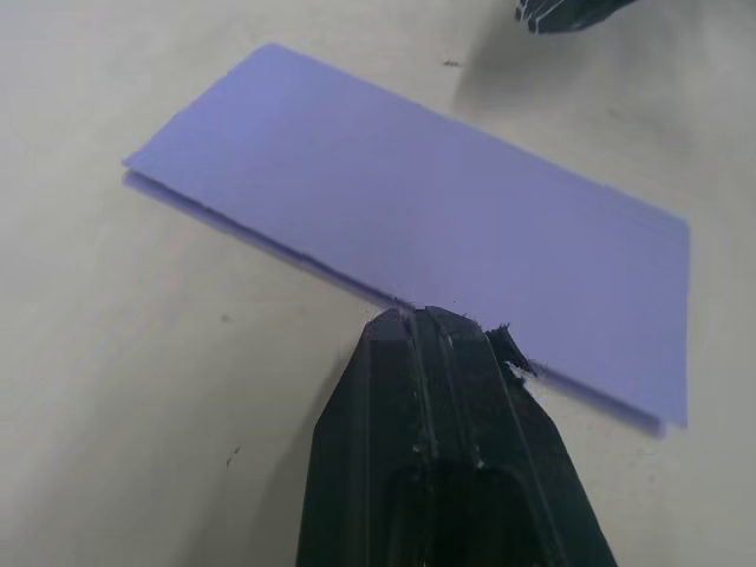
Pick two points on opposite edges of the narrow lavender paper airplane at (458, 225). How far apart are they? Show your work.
True size ≈ 14.0 cm
Edge pixels: (189, 106), (685, 327)
Size in pixels = sqrt((685 - 189)^2 + (327 - 106)^2) = 543 px
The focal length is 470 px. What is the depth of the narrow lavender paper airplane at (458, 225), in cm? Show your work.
Distance from the camera = focal length * true size / size in pixels = 470 * 14.0 / 543 = 12.1 cm
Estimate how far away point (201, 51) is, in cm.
14.3
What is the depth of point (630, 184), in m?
0.143
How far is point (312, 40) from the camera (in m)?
0.155
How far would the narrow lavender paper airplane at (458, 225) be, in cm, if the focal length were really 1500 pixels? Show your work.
Distance from the camera = focal length * true size / size in pixels = 1500 * 14.0 / 543 = 38.7 cm
